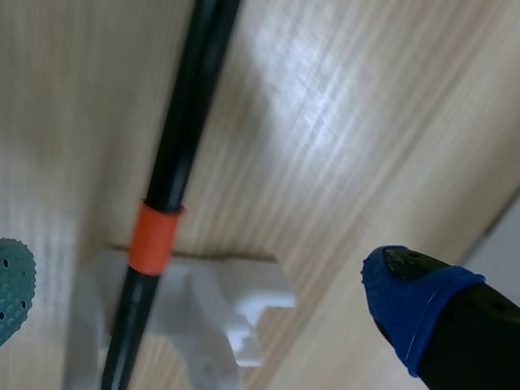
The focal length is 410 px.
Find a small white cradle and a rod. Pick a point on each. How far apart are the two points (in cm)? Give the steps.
Small white cradle: pixel (204, 335), depth ≈ 14.5 cm
Rod: pixel (183, 133), depth ≈ 10.1 cm
Gap across the image ≈ 6.0 cm
Depth gap = 14.5 - 10.1 = 4.4 cm
Straight-line distance = √(gap across the image² + depth gap²) = √(6.0² + 4.4²) = 7.4 cm
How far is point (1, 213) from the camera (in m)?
0.137
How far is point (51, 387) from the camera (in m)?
0.203
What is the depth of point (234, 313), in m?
0.155
